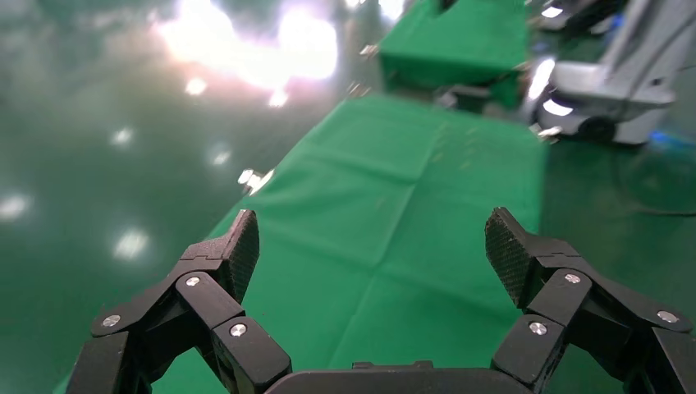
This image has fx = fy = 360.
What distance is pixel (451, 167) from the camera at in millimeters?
Its depth is about 859 mm.
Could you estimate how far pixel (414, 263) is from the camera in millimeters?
It's 650 mm away.
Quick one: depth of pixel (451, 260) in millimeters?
Roughly 662 mm from the viewpoint.
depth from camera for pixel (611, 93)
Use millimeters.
It's about 1933 mm away.
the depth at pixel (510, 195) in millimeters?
The camera is 801 mm from pixel (510, 195).
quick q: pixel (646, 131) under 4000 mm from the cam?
Yes
